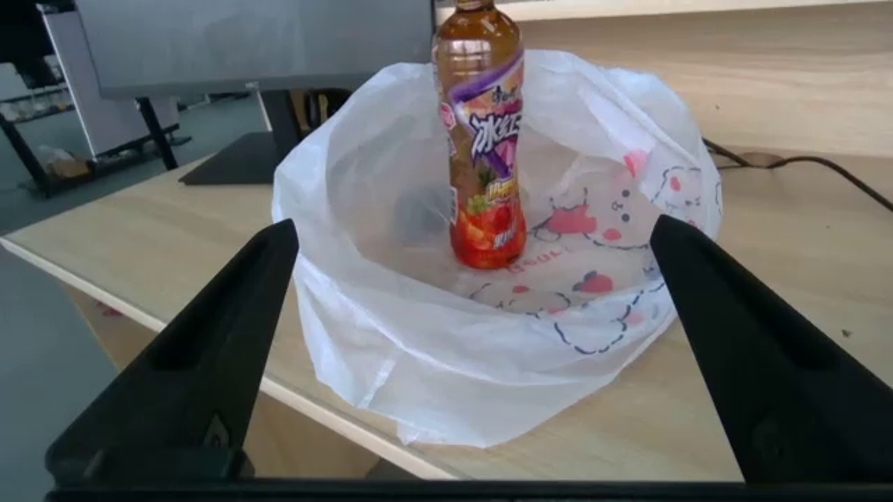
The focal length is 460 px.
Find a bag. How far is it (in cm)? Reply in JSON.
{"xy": [461, 349], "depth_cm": 27.2}
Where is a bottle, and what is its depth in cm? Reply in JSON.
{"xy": [479, 49], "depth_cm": 28.6}
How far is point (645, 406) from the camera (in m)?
0.256
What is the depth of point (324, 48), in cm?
55.0
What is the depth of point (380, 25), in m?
0.524
